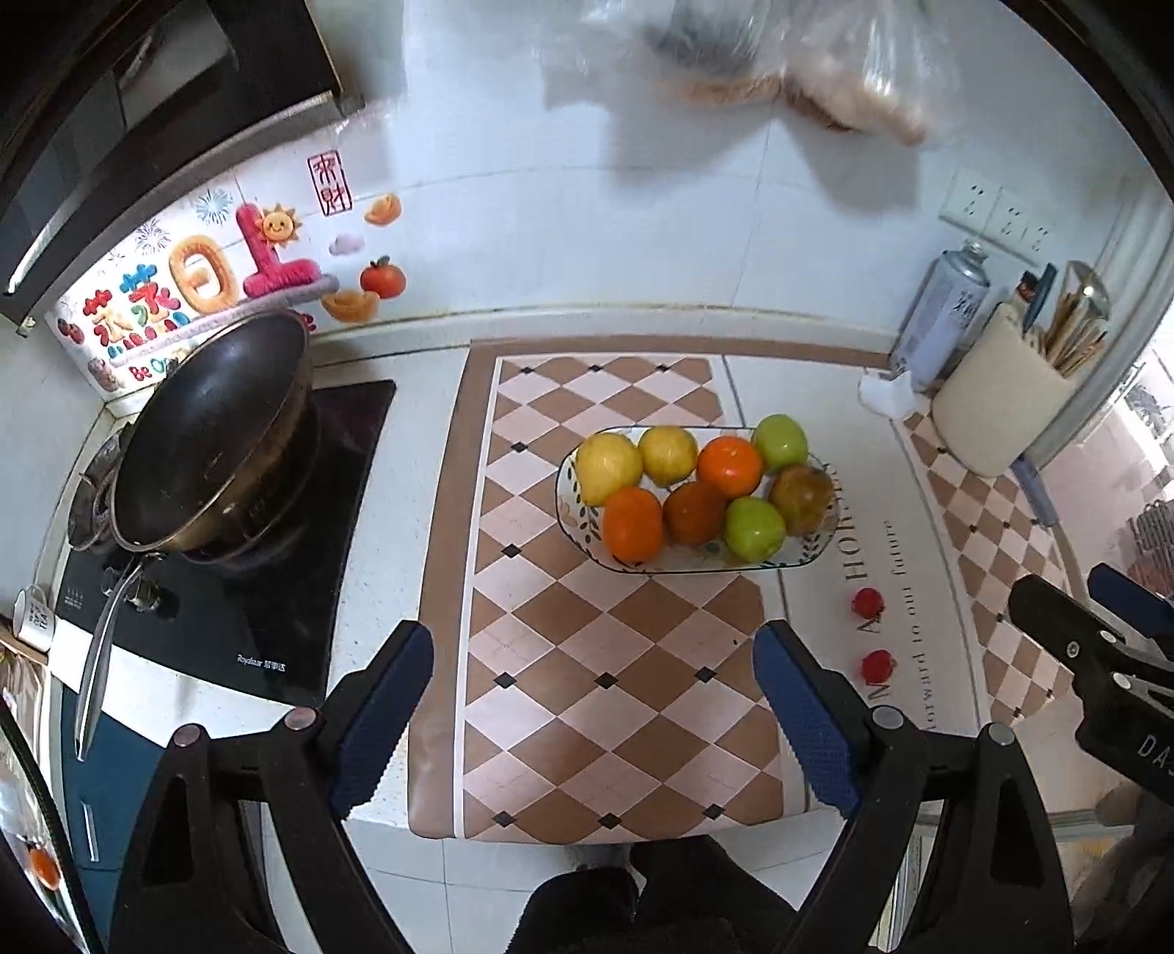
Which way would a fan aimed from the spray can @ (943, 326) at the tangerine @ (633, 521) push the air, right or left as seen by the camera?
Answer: left
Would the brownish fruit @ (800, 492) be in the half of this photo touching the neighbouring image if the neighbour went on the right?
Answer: yes
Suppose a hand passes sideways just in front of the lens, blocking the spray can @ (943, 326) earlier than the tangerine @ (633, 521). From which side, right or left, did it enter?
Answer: right
